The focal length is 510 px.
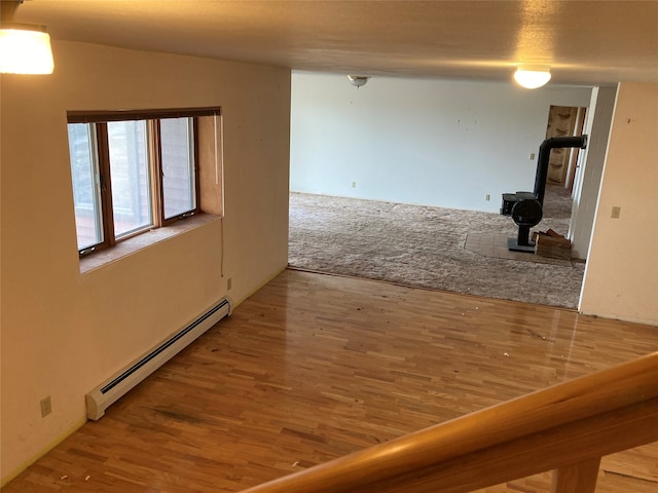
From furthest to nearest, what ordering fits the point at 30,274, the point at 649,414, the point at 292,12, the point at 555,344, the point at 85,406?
the point at 555,344 > the point at 85,406 > the point at 30,274 > the point at 292,12 > the point at 649,414

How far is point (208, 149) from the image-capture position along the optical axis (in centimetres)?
426

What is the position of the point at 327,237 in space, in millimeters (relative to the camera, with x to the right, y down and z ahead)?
(-22, -123, 7223)

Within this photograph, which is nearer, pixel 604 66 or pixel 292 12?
pixel 292 12

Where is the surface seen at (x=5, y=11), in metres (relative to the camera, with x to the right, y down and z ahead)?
(-0.87, -0.63, 1.38)

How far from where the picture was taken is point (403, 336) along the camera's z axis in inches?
171

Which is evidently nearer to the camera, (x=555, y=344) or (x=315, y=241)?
(x=555, y=344)

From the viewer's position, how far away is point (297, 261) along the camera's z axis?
6223 mm

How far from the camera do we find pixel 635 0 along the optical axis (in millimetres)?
1019

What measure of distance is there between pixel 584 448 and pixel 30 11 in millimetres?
1860

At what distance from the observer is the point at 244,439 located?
3000 millimetres

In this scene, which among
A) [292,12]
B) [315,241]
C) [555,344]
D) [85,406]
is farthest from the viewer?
[315,241]

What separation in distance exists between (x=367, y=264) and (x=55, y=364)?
3.88m

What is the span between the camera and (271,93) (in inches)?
200

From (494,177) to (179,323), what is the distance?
6.79 meters

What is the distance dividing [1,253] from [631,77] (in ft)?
14.0

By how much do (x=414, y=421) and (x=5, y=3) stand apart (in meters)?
2.89

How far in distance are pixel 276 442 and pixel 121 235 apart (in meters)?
1.77

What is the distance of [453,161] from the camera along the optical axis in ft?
30.4

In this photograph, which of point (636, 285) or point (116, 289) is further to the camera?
point (636, 285)

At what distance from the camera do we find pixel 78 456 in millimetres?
2797

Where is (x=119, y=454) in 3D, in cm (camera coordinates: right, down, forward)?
(-115, 115, 282)

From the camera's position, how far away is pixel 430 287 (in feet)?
17.9
